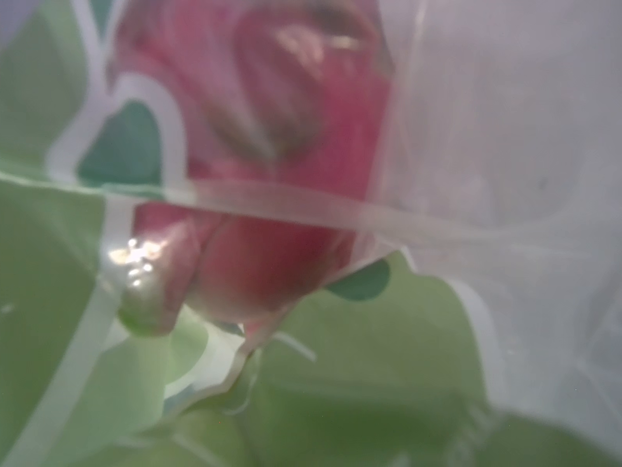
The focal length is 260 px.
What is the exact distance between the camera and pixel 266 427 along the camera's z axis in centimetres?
6.8

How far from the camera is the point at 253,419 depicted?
0.071 meters

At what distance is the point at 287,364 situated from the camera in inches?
3.14

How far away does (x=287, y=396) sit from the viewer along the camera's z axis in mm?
75

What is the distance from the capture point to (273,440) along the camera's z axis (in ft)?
0.221

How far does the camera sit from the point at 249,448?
64 mm

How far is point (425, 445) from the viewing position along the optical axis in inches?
2.71

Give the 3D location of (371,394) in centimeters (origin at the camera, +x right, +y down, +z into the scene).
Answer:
(1.8, 4.4, 7.7)

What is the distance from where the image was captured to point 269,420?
70 mm

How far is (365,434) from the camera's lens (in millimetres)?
69
